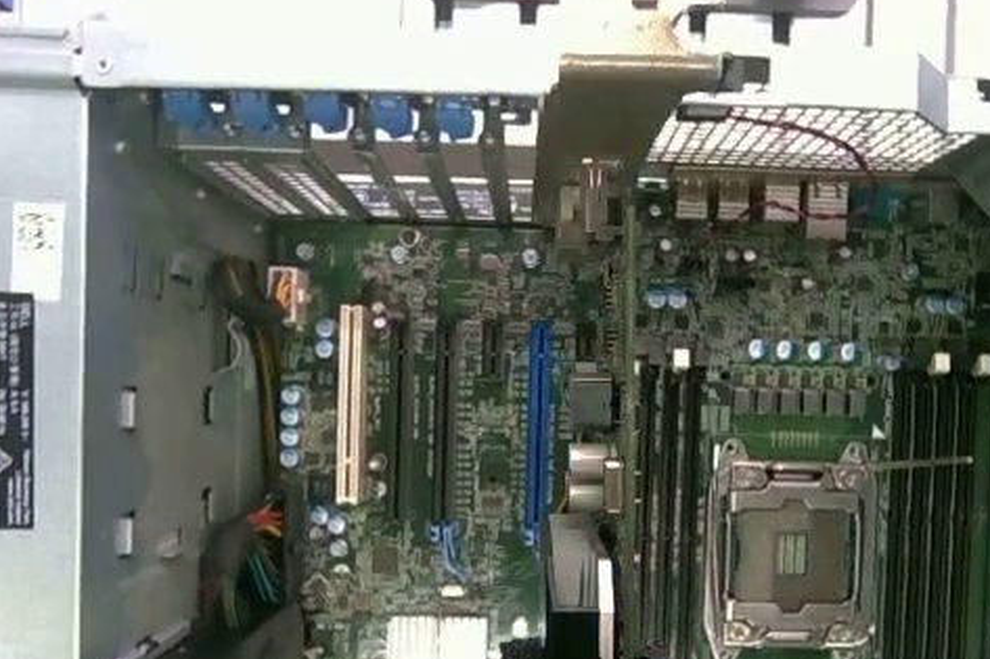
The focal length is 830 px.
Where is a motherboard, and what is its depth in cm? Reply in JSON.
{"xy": [773, 358], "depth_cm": 36.8}
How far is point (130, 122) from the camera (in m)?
0.241
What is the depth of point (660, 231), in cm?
36.5
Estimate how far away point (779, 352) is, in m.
0.365
